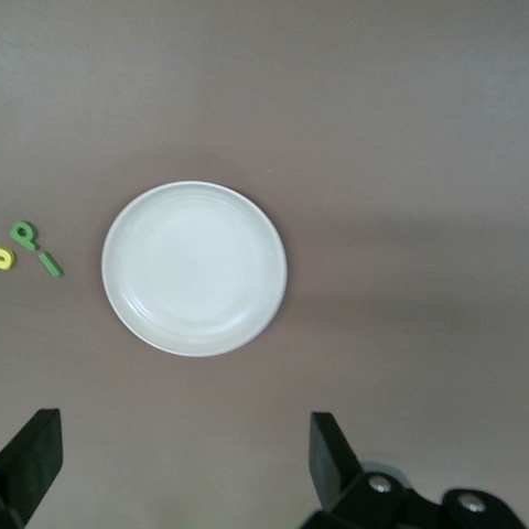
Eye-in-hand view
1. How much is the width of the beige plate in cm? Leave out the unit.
20.1
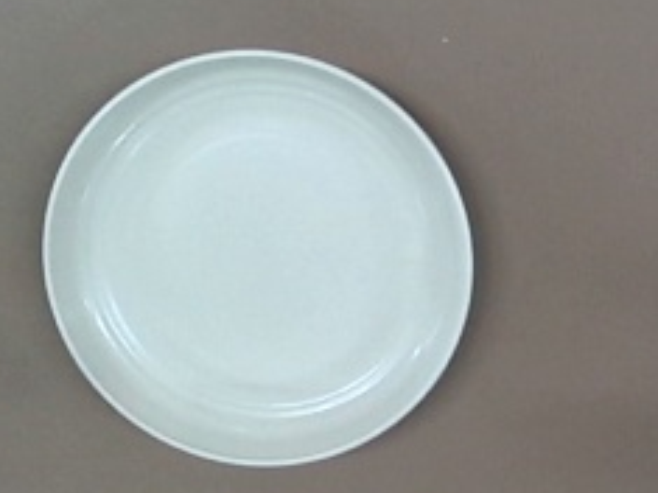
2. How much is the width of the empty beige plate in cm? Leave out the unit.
20.1
